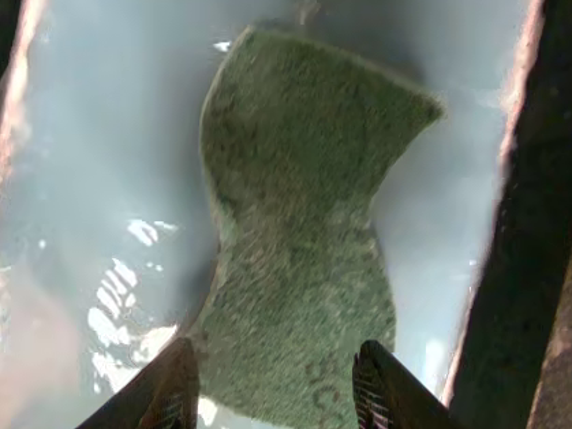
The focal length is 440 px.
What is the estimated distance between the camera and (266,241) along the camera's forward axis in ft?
0.444

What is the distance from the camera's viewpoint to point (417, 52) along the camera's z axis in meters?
0.156

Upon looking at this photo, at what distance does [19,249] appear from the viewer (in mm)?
148

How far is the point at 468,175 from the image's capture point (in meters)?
0.162

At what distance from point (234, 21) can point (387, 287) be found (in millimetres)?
102

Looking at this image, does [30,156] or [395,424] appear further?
[30,156]

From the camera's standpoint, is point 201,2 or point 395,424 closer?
point 395,424

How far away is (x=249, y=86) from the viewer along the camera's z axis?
13.4cm

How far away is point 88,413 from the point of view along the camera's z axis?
0.514ft

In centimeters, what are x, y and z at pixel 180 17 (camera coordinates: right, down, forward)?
(-3.5, -6.6, 14.7)

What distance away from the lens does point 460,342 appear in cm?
16.6

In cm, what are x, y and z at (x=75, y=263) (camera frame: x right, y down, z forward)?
(-7.2, 1.7, 15.1)

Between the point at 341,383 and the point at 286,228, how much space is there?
51 mm

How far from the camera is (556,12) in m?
0.153

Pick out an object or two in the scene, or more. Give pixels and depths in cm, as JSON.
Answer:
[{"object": "green scouring sponge", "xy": [301, 205], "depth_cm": 13.5}]

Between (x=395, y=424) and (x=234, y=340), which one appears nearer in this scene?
(x=395, y=424)

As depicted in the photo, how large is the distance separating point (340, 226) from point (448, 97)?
6.6 centimetres
